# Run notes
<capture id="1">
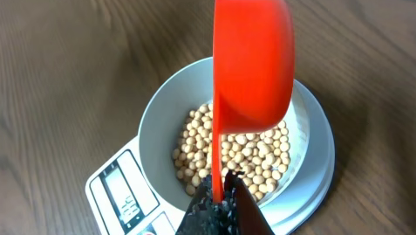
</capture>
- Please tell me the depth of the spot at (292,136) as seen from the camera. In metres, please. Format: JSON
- {"value_m": 0.215}
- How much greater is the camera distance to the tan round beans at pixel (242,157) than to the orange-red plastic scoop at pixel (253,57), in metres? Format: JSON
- {"value_m": 0.126}
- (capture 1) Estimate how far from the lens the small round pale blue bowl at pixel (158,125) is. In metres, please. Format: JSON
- {"value_m": 0.224}
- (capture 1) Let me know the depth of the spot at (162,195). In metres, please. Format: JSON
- {"value_m": 0.186}
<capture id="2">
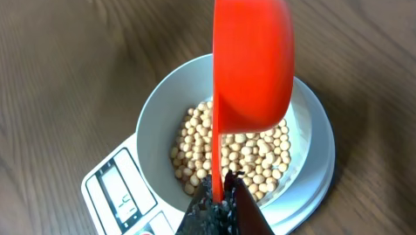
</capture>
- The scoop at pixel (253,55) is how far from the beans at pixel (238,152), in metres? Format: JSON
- {"value_m": 0.133}
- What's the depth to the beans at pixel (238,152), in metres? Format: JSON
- {"value_m": 0.218}
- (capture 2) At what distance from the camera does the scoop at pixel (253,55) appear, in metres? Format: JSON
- {"value_m": 0.094}
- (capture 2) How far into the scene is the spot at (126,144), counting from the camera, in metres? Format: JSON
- {"value_m": 0.278}
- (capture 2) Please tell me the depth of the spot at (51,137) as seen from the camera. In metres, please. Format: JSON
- {"value_m": 0.338}
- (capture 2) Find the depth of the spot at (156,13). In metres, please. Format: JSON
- {"value_m": 0.382}
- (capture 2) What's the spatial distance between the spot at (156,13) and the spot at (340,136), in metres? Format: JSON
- {"value_m": 0.280}
